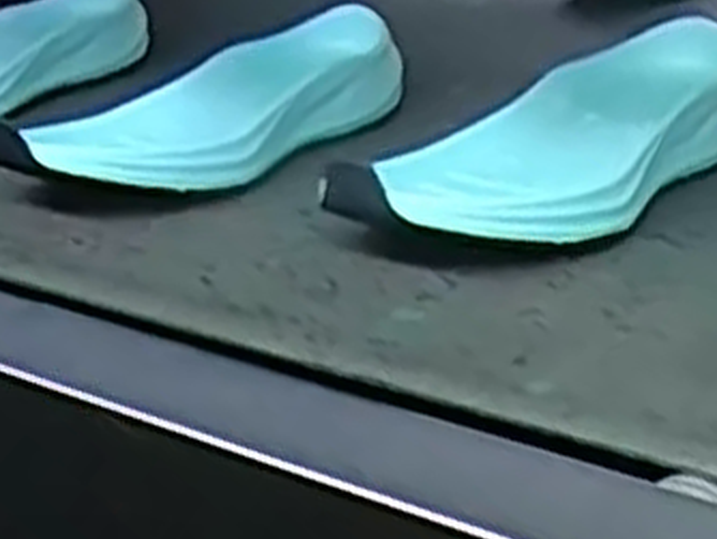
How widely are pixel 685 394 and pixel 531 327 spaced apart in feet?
0.199

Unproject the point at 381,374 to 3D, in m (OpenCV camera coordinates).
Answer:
(0.007, 0.031, 0.426)

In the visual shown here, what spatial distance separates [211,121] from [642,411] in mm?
278

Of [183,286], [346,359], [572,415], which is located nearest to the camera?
[572,415]

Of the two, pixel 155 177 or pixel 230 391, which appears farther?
pixel 155 177

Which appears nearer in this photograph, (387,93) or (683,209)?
(683,209)

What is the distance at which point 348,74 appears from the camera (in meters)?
0.651

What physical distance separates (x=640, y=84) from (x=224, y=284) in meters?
0.200

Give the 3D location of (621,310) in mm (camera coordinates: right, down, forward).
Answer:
(81, 13, 455)

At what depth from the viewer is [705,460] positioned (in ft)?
1.211

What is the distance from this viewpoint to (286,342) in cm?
44.5

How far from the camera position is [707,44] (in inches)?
23.68

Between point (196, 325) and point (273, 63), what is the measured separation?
21.1cm

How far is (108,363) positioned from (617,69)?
0.268 m

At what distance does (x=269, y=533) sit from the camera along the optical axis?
657mm

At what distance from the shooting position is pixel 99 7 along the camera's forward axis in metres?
0.790

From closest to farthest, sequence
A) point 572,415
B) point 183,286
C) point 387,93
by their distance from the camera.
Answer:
point 572,415 < point 183,286 < point 387,93

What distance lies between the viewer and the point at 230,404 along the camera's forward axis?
40.2 centimetres

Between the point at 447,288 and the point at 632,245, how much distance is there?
0.072 meters

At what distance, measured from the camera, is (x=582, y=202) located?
0.507m

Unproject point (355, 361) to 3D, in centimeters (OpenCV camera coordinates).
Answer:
(-0.1, 2.7, 43.3)

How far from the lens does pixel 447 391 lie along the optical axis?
40.7cm

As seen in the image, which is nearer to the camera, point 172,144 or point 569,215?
point 569,215
